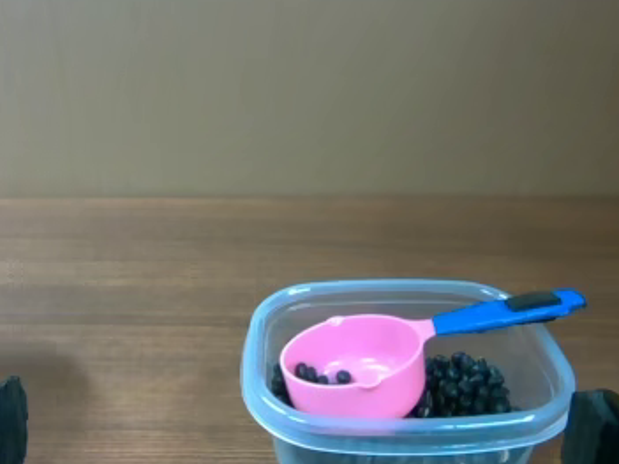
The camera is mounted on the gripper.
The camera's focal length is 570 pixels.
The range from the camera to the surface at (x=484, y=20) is 0.568m.
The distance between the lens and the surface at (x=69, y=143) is 0.603m.
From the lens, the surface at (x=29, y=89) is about 0.575m away.
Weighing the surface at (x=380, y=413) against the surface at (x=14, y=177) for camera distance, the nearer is the surface at (x=380, y=413).
